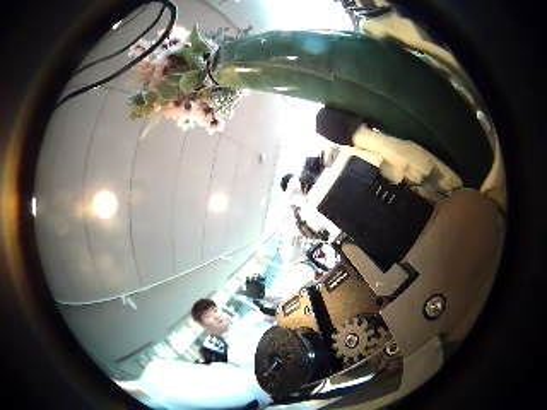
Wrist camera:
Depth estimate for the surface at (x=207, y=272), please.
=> 2.18m.
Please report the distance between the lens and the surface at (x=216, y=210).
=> 2.13m.
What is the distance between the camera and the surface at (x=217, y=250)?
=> 2.36m.
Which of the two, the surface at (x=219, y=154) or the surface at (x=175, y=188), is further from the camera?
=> The surface at (x=219, y=154).
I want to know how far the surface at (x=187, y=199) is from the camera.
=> 1.57m.
